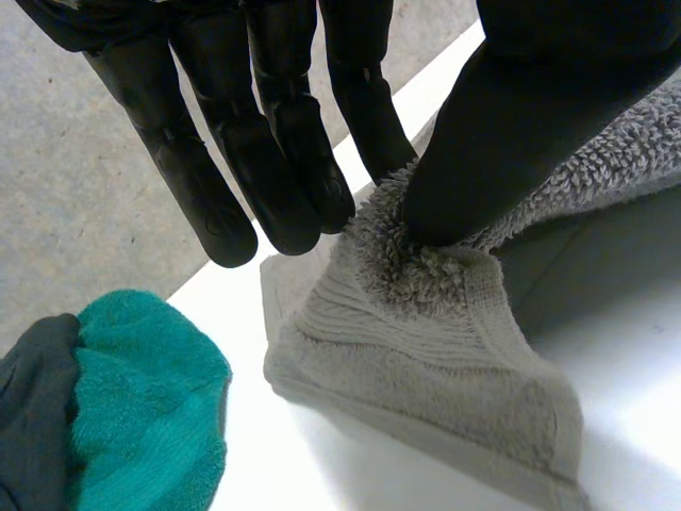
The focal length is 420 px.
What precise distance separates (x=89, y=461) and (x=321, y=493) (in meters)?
0.156

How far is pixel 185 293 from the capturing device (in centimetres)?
60.8

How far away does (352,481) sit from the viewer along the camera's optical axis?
0.191 metres

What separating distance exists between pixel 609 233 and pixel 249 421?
23.8 centimetres

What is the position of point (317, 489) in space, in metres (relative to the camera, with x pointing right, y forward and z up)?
(-0.011, 0.199, -0.110)

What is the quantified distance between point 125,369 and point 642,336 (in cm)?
31.5

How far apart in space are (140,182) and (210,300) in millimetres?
235

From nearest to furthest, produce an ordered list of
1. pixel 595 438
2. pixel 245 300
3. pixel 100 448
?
pixel 595 438 < pixel 100 448 < pixel 245 300

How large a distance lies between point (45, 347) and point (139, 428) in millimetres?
112

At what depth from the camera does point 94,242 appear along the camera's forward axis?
0.591 meters

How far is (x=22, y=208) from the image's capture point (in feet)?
1.796

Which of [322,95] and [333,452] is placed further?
[322,95]

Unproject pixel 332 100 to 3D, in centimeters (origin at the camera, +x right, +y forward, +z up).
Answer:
(-1.6, 73.2, 27.9)

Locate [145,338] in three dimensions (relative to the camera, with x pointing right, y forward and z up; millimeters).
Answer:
(-157, 333, -63)

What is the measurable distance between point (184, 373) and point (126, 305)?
10.1cm

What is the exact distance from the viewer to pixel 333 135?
0.743 metres

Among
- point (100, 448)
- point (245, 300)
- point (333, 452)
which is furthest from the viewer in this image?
point (245, 300)

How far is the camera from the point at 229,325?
408 millimetres

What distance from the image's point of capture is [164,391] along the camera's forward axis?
284 mm

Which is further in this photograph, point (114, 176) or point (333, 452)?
point (114, 176)

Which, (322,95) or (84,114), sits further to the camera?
(322,95)

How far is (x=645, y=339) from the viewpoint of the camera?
170mm

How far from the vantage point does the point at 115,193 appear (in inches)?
23.43
